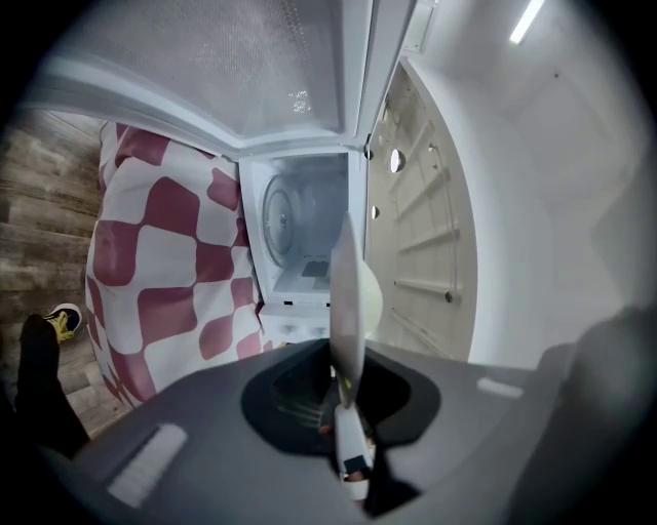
Prompt: By what amount is the point at (305, 169) deeper than the point at (353, 191)? Use a full sentence.
Response: Measured from the camera, the point at (305, 169) sits behind the point at (353, 191) by 18 centimetres.

Prompt: By what amount is the turntable at (283, 209) deeper than the point at (269, 138)? Use a full sentence.
Response: Measured from the camera, the turntable at (283, 209) sits behind the point at (269, 138) by 23 centimetres.

Prompt: By what amount is the point at (288, 193) deeper than the point at (250, 258)? Use a full sentence.
Response: Measured from the camera, the point at (288, 193) sits behind the point at (250, 258) by 11 centimetres.

Prompt: By what amount is the point at (290, 186) deeper than the point at (279, 189)? Use a full sentence.
Response: Measured from the camera, the point at (290, 186) sits behind the point at (279, 189) by 7 centimetres.

